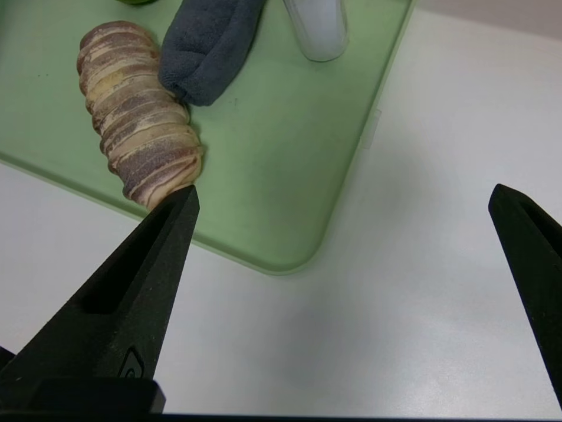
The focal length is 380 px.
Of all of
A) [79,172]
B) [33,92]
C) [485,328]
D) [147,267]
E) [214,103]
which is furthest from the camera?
[33,92]

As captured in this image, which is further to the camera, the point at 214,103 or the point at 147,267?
the point at 214,103

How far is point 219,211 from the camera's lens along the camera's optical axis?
0.299 meters

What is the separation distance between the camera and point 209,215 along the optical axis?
30.0 cm

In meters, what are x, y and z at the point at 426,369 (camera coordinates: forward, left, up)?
(0.248, -0.097, -0.106)

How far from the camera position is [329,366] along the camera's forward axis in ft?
0.865

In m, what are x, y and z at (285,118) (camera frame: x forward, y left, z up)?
(0.296, -0.004, 0.071)

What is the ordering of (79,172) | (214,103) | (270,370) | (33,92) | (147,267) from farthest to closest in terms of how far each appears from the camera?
(33,92), (79,172), (214,103), (270,370), (147,267)

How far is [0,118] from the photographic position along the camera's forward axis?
36.3 centimetres

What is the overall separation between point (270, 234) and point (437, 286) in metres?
0.124

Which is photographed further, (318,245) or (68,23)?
(68,23)

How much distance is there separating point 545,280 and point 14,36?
45.9cm

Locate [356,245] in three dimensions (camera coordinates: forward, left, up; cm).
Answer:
(27.1, -5.4, -2.4)

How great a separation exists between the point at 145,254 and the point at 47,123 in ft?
1.056

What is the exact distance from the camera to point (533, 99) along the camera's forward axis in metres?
0.255

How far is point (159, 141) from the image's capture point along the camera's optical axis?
27.5 cm

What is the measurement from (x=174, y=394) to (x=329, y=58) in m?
0.278

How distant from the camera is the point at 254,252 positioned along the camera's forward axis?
28.8 cm

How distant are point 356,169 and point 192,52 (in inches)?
5.50

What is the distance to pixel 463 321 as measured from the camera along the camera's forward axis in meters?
0.246

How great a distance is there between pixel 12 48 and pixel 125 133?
19.2cm

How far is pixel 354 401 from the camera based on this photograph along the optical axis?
0.256 m
